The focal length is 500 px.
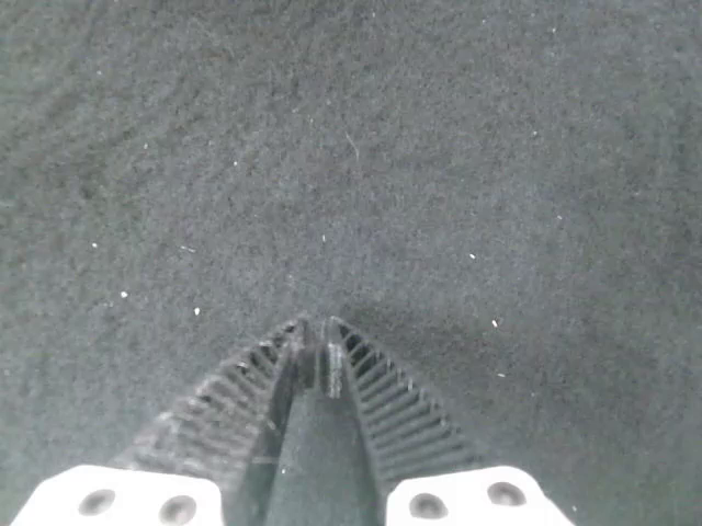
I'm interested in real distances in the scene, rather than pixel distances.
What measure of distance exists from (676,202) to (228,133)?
0.131m

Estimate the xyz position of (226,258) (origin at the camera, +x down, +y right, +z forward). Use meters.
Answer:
(0.001, -0.034, 0.143)

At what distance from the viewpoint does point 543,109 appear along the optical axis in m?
0.146

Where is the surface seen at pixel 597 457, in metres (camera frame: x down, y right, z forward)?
(0.056, 0.070, 0.138)

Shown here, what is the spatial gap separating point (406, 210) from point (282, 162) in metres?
0.039

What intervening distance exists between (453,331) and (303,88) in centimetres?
8.3

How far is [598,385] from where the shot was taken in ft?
0.458

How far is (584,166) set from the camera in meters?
0.145

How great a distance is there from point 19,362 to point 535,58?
0.172 m

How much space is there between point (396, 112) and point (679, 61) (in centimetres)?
8.5

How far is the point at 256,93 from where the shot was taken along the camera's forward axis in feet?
0.477

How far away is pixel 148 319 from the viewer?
0.142 meters

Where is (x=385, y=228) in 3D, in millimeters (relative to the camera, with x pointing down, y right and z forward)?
(-8, 12, 143)

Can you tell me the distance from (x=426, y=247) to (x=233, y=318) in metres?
0.059

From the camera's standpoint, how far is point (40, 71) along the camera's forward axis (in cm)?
14.6

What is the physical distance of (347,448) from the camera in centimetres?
13.8

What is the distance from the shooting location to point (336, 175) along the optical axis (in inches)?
5.69

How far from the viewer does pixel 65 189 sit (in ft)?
0.474
